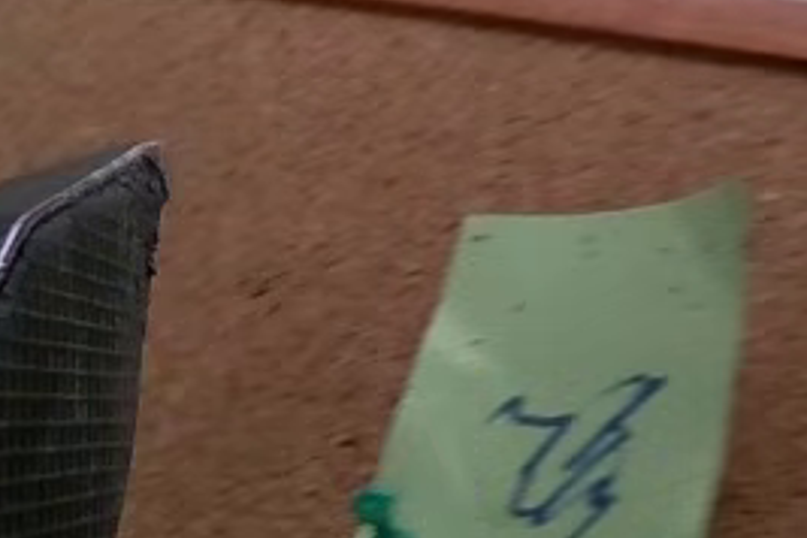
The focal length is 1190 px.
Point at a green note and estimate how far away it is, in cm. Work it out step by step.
Pixel: (569, 442)
Edges: (402, 395), (726, 452)
Apparent size = √((726 - 402)² + (452 - 395)²) = 329 px
Actual size ≈ 4.9 cm
Distance from the camera = focal length × actual size / apparent size = 1190 × 4.9 / 329 = 17.7 cm
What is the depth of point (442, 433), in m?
0.176
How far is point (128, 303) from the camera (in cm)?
9.1
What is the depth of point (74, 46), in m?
0.255
